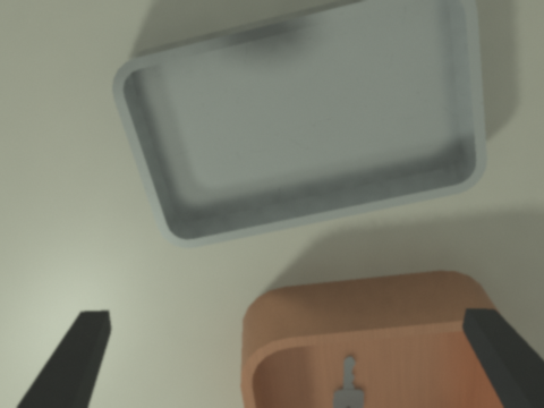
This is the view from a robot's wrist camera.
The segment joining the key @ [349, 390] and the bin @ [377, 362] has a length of three centimetres.
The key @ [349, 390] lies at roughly forty-one centimetres from the camera.
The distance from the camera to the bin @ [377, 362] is forty centimetres.
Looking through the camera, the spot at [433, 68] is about thirty-two centimetres away.
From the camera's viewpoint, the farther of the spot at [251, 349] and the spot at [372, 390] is the spot at [372, 390].
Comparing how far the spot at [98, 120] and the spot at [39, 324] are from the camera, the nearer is the spot at [98, 120].
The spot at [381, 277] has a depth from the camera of thirty-eight centimetres.
